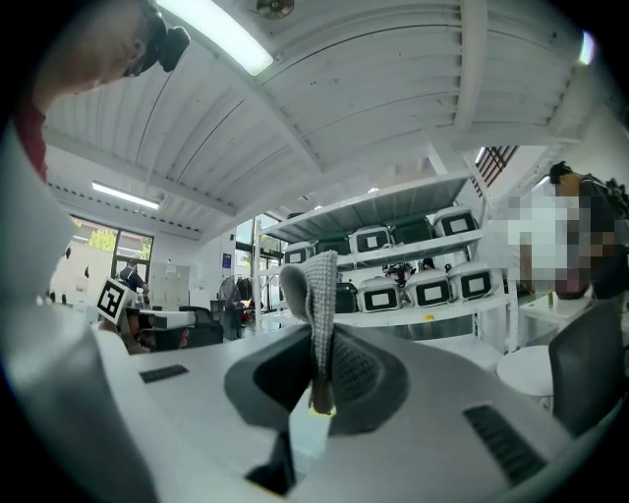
Q1. In this image, which is closer: the cloth at 317,290 or the surface at 185,222?
A1. cloth at 317,290

Q2. Please identify which of the surface at 251,267 and the surface at 270,230 is nearest the camera.
A2. surface at 270,230

Q3. please estimate depth for the surface at 300,189
(Unit: metres) Number only.
A3. 2.06

Q4. Which lies at a shorter distance from the camera: the surface at 361,313 or the surface at 292,247?
A4. surface at 361,313

Q5. How far is the surface at 251,267 away from the cloth at 317,290? (Unit: metres) Number only.
A5. 5.48

Q6. What's the depth to the surface at 293,188? (Unit: metres) Number only.
A6. 2.12

